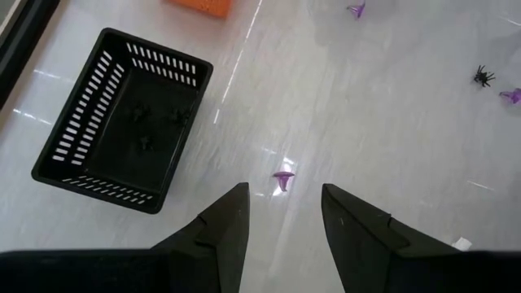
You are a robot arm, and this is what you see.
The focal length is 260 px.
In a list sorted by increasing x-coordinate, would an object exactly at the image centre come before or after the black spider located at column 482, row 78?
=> before
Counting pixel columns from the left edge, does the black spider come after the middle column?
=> yes
